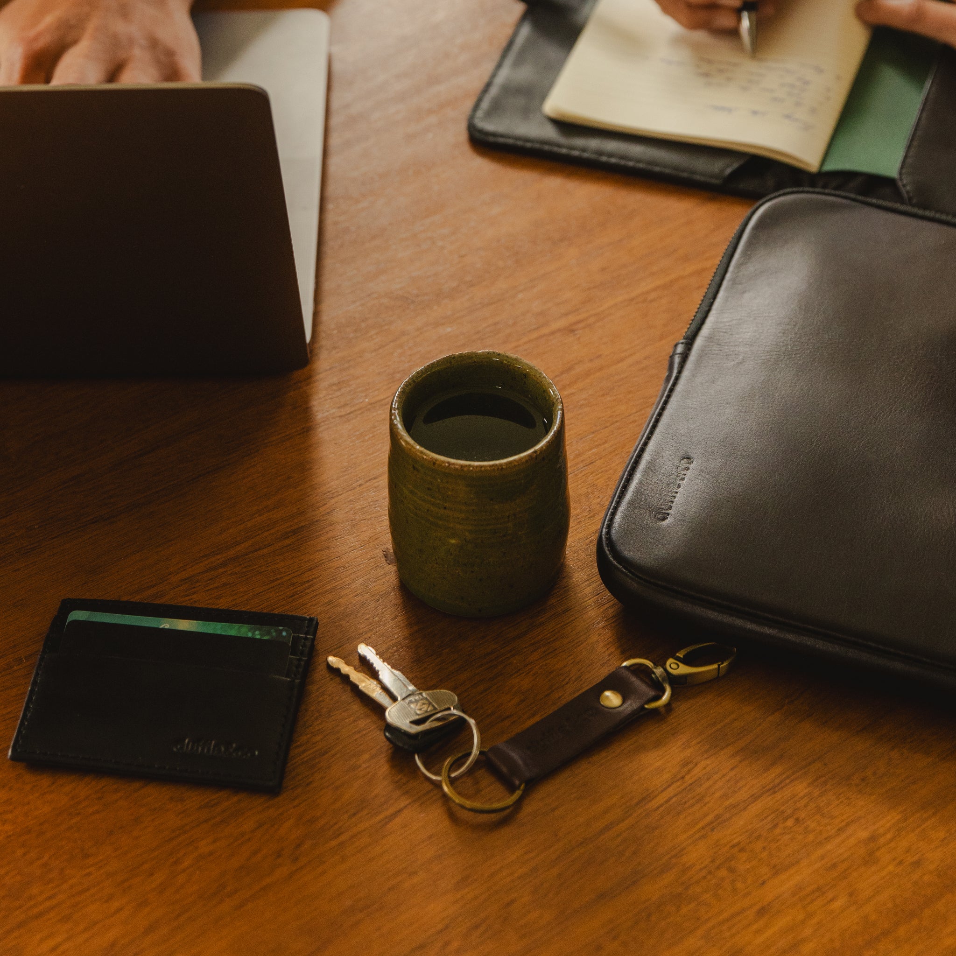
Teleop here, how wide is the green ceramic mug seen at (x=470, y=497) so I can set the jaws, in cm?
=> 6.6 cm
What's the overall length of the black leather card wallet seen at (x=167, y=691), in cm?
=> 10.2 cm
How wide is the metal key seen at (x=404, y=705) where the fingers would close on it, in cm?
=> 2.2 cm
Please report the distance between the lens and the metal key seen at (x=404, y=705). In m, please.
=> 0.541 m
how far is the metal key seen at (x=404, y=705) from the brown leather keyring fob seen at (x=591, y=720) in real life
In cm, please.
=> 7.0 cm
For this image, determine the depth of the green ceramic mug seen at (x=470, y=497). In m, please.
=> 0.519 m
